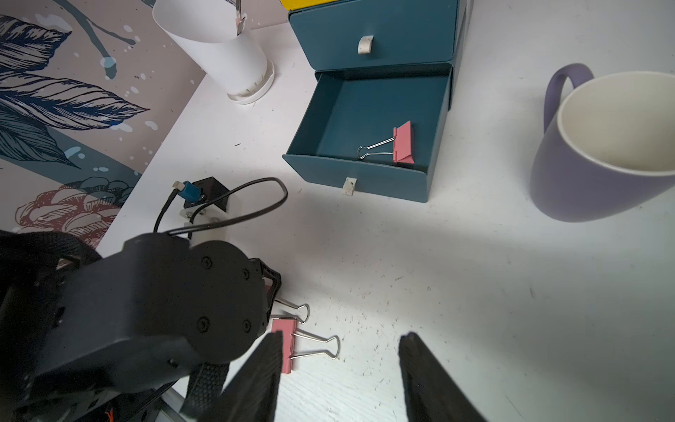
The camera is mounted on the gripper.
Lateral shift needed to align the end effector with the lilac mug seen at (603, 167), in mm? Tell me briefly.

Estimate: 172 mm right.

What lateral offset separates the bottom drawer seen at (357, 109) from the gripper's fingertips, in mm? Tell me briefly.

28 mm right or so.

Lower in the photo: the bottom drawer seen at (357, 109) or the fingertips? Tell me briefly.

The fingertips are lower in the photo.

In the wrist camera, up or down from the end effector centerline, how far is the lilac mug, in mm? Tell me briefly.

Looks like 41 mm up.

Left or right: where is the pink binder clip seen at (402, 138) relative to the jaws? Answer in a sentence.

The answer is right.

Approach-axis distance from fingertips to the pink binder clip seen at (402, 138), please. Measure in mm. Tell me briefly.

Roughly 262 mm ahead of the tips.

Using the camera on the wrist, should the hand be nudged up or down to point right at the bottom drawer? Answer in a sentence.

It's up.

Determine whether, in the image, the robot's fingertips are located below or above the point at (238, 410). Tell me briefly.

In the image, the robot's fingertips are above the point at (238, 410).

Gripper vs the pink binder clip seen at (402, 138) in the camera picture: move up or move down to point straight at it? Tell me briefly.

Up from the camera's view.

